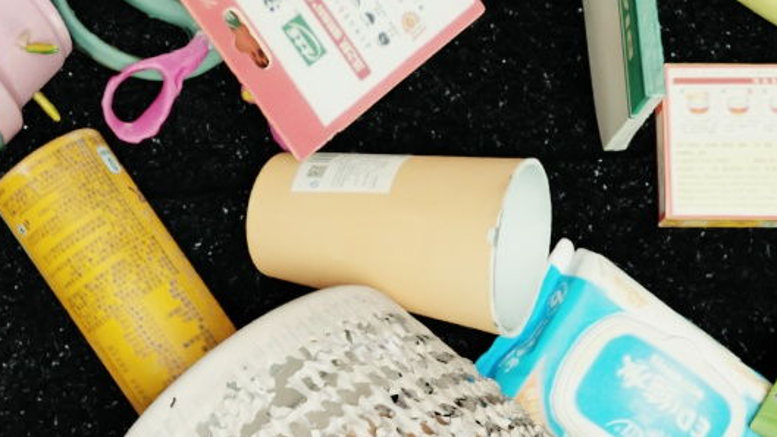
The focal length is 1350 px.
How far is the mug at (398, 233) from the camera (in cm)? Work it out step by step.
Edges: (246, 239), (550, 248)
Real span ≈ 13.6 cm
Span in pixels = sqrt((550 - 246)^2 + (248 - 239)^2) = 304 px
Distance = focal length * real span / span in pixels = 1350 * 13.6 / 304 = 60.4 cm
